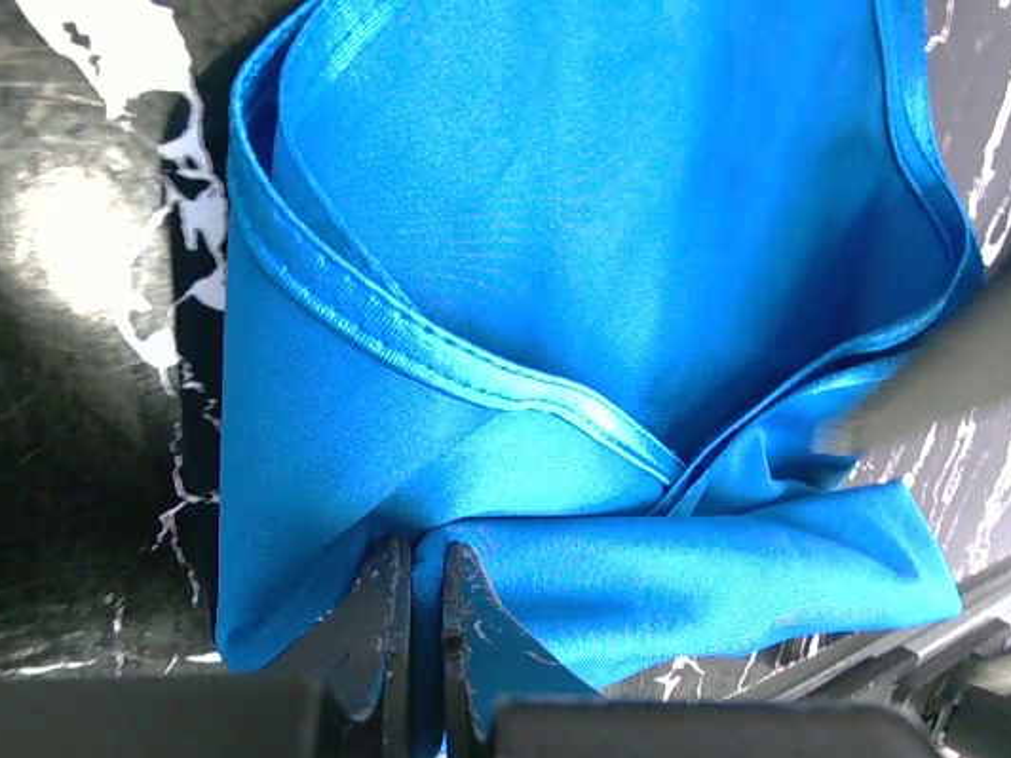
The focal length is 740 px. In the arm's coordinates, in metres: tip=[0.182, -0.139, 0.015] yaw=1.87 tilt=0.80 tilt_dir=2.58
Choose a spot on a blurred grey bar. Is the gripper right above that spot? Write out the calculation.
Blurred grey bar: at (953, 361)
Going straight down, the gripper lands at: (407, 541)
Error right in the image ≈ 0.121 m
Error up in the image ≈ 0.033 m
Image right, in the arm's axes = (cos(yaw), sin(yaw)) = (cos(1.87), sin(1.87)) = (-0.295, 0.956)
Image up, in the arm's axes = (-sin(yaw), cos(yaw)) = (-0.956, -0.295)
Move = error right × image right + error up × image up = 0.121 × (-0.295, 0.956) + 0.033 × (-0.956, -0.295) = (-0.067, 0.106) m
New position = tip + move = (0.182, -0.139) + (-0.067, 0.106) = (0.115, -0.033) m
Length of the move = √((-0.067)² + 0.106²) = 0.125 m
Lined up (within 0.02 m)? 0.125 ≥ 0.02, so no
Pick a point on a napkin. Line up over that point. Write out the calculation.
Napkin: at (591, 285)
Going straight down, the gripper lands at: (407, 541)
Error right in the image ≈ 0.052 m
Error up in the image ≈ 0.049 m
Image right, in the arm's axes = (cos(yaw), sin(yaw)) = (cos(1.87), sin(1.87)) = (-0.295, 0.956)
Image up, in the arm's axes = (-sin(yaw), cos(yaw)) = (-0.956, -0.295)
Move = error right × image right + error up × image up = 0.052 × (-0.295, 0.956) + 0.049 × (-0.956, -0.295) = (-0.062, 0.035) m
New position = tip + move = (0.182, -0.139) + (-0.062, 0.035) = (0.120, -0.104) m
Length of the move = √((-0.062)² + 0.035²) = 0.071 m
Already lined up (within 0.02 m)? 0.071 ≥ 0.02, so no
